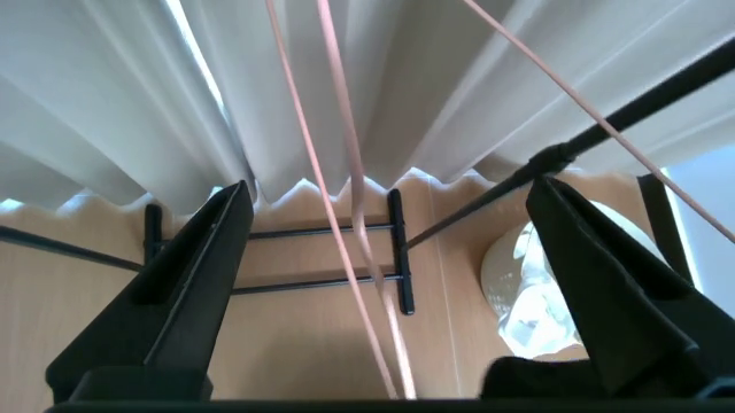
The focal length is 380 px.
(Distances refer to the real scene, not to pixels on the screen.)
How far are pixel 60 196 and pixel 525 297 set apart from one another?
1.226 meters

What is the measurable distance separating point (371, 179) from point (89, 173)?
2.448 feet

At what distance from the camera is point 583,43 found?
1.850ft

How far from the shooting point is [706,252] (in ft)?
3.871

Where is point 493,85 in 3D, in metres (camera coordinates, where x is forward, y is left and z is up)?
(0.737, -0.251, 0.239)

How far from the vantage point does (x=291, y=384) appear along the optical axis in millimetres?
1040

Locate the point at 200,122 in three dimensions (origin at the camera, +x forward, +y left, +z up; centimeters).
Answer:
(67.4, 29.8, 15.2)

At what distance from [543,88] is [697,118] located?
551mm

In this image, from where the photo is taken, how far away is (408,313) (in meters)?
1.124

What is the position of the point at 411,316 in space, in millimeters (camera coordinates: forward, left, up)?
(1134, -139, -332)

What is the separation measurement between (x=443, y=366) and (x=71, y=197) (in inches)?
46.34

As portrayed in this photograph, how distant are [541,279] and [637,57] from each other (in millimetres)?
490

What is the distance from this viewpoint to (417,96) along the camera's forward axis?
0.720 m

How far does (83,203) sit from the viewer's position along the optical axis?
110.2 centimetres

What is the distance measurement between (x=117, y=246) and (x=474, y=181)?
1.133 meters

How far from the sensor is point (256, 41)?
20.55 inches

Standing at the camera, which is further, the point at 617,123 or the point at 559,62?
the point at 559,62

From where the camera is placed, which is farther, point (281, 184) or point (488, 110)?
point (281, 184)

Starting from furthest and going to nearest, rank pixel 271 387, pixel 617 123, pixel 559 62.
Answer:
pixel 271 387, pixel 559 62, pixel 617 123

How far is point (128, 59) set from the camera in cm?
55.5

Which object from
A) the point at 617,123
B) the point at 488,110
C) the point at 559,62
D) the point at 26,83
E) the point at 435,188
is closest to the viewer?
the point at 617,123

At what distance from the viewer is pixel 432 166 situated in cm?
117.0

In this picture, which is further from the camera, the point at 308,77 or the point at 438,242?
the point at 438,242
